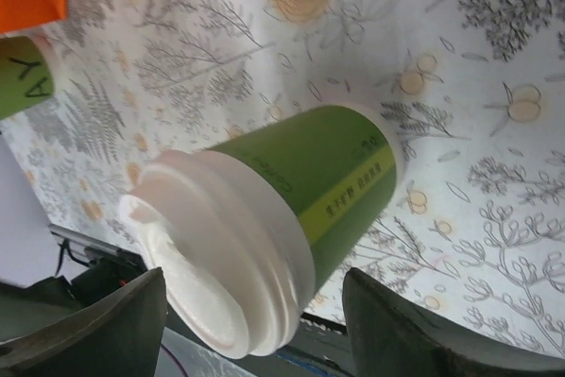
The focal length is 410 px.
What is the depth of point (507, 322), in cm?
21.4
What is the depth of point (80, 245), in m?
0.729
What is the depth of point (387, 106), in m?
0.201
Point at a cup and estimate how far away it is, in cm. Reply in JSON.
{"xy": [248, 214], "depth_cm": 13.1}
